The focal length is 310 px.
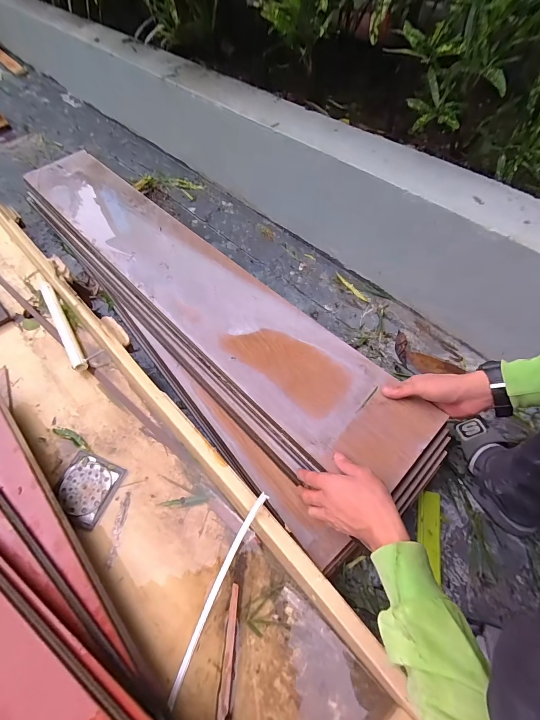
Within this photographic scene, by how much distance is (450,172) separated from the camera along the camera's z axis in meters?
0.597

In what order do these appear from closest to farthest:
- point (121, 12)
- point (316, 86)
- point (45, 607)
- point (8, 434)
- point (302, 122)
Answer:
point (45, 607), point (8, 434), point (302, 122), point (316, 86), point (121, 12)

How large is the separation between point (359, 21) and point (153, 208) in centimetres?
104.6

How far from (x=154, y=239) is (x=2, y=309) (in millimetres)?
374

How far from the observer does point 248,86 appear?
830 mm

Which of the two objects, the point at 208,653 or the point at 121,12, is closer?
the point at 208,653

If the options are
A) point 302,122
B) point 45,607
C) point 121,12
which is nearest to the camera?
point 45,607

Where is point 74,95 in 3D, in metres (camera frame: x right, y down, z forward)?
(-0.915, -1.240, 1.435)

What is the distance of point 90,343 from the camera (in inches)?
26.40

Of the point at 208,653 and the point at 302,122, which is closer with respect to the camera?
the point at 208,653

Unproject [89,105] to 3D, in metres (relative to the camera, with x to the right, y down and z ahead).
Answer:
(-0.821, -1.156, 1.393)

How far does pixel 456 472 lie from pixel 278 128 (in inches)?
32.56

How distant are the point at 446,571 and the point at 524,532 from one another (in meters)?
0.140

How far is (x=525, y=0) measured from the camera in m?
0.436

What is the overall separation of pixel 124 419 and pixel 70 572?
9.53 inches

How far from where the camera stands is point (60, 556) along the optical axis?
1.385 feet

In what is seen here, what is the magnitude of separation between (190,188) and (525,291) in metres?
0.992

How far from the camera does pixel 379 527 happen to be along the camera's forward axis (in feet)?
1.085

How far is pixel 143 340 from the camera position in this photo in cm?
69.8

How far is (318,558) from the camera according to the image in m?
0.453

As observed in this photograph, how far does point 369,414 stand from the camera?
480 millimetres

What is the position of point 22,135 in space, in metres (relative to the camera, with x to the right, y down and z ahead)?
(-1.023, -0.926, 1.264)

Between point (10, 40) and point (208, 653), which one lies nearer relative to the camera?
point (208, 653)
